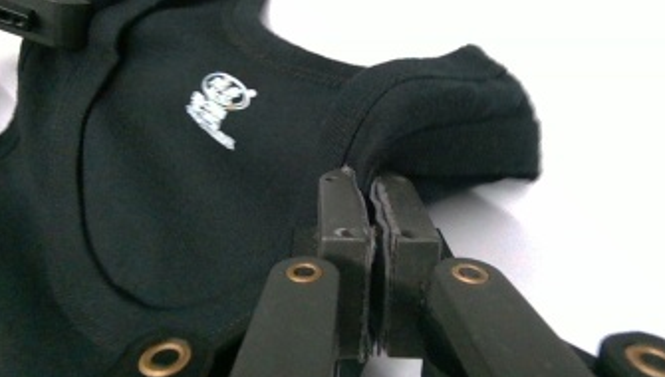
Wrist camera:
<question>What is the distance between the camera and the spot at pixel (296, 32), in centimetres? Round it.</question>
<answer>Looks like 19 centimetres.</answer>
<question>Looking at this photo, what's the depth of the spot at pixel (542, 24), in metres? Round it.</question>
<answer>It's roughly 0.16 metres from the lens.</answer>
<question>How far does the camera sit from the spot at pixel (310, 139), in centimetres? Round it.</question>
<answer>Maybe 16 centimetres.</answer>
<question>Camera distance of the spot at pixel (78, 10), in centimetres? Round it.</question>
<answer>About 17 centimetres from the camera.</answer>
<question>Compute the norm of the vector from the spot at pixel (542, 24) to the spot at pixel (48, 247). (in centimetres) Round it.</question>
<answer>I'd say 22 centimetres.</answer>
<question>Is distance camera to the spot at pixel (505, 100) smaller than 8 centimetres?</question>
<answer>no</answer>
